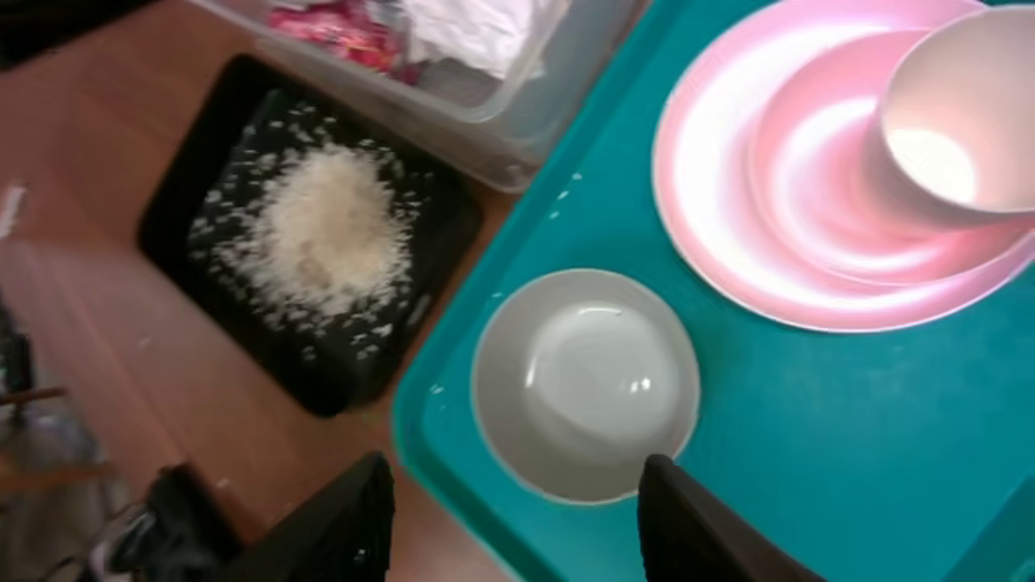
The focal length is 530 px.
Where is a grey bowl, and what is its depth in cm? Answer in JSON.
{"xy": [586, 385], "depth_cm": 31.5}
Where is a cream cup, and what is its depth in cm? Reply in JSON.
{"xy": [956, 105], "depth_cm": 25.7}
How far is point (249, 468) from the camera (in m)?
0.404
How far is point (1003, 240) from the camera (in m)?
0.233
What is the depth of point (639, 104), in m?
0.331
